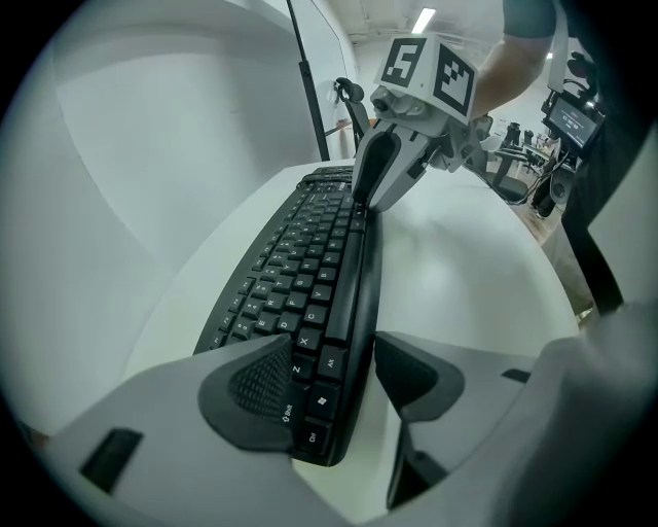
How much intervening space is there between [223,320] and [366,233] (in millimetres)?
147

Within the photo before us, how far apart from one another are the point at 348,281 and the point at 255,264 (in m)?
0.085

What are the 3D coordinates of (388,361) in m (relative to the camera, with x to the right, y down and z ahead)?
(0.031, 0.056, 0.073)

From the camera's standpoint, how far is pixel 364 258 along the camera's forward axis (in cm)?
12.8

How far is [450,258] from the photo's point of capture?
15.5 cm

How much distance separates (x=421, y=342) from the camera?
0.064 m

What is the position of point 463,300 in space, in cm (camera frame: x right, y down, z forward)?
(12.9, 3.9, 12.2)

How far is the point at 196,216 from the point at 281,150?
0.594 m

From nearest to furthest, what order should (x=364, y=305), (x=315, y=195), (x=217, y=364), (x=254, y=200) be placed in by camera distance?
(x=217, y=364) → (x=364, y=305) → (x=315, y=195) → (x=254, y=200)

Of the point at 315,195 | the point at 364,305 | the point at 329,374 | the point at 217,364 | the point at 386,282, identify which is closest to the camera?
the point at 217,364

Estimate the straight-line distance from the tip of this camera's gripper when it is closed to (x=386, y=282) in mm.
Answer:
71

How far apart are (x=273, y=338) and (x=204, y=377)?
4.4 cm

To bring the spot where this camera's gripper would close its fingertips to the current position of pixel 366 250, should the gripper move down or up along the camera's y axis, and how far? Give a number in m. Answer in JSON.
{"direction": "up", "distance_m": 0.062}

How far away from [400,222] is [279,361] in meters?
0.219

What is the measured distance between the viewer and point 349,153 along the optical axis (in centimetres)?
187.6

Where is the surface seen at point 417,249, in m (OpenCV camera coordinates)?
(0.105, -0.013, 0.173)

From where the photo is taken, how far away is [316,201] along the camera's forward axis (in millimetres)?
182

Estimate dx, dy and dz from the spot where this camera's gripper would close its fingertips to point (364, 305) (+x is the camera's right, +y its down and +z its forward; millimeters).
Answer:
(16, -21, -1)

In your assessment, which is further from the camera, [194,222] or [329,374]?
[194,222]

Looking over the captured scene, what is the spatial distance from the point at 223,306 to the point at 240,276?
1.21 inches

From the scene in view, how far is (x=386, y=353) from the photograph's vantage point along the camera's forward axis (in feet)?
0.250

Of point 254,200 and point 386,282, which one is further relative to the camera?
point 254,200

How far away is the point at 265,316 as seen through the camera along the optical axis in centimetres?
10.7

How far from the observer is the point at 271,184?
0.426 metres

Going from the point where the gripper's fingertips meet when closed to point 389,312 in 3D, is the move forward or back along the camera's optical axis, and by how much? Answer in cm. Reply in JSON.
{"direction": "forward", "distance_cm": 2.1}

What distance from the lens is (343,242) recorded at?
5.33 inches
